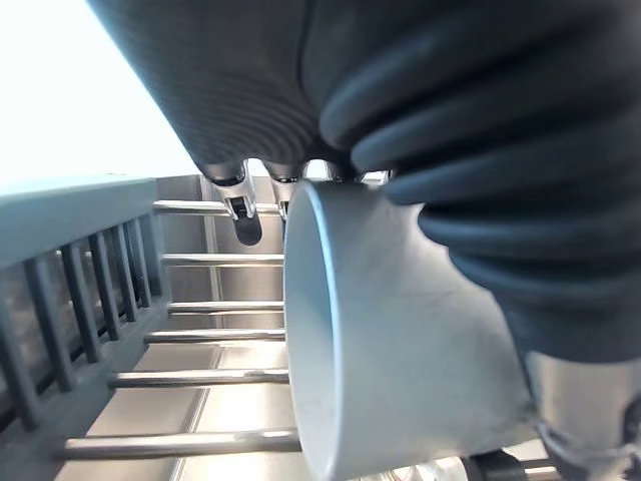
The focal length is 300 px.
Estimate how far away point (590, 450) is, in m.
0.066
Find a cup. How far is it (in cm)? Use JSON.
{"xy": [401, 350], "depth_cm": 7.3}
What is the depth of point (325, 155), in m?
0.096
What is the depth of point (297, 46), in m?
0.054
